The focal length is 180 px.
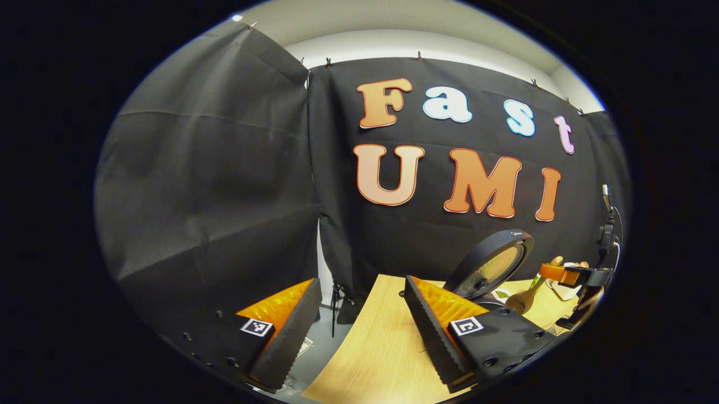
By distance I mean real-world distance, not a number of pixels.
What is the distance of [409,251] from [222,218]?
0.82 meters

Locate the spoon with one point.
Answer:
(525,297)

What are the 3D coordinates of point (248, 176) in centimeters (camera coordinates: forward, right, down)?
(51.4, -37.4, -10.8)

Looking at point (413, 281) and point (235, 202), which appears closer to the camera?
point (413, 281)

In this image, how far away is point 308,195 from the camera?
89.2 centimetres

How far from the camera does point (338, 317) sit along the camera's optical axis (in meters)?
1.23

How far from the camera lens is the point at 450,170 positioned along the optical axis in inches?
27.73

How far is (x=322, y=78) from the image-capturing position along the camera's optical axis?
32.36 inches

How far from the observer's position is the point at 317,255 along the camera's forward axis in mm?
994

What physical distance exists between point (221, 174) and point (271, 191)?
0.775 feet

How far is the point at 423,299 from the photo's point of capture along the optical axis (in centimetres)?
10.4

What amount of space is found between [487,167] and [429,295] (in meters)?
0.79

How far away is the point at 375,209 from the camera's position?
0.90 metres

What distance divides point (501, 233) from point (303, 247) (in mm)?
822

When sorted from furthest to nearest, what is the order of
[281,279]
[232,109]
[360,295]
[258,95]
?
[360,295] → [281,279] → [258,95] → [232,109]

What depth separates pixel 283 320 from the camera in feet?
0.26

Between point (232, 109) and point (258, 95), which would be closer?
point (232, 109)

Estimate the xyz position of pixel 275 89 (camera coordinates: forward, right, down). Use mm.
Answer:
(585, -382, -593)

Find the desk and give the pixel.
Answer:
(371, 353)
